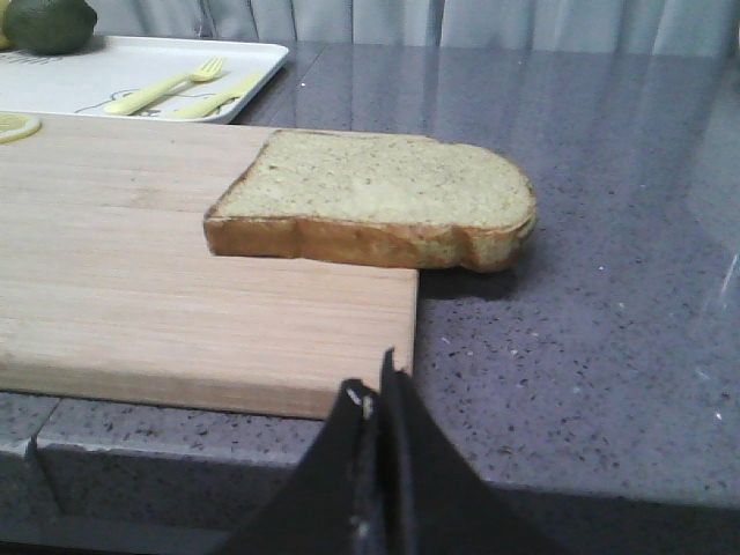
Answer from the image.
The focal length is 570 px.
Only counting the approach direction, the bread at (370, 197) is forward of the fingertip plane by 161 mm.
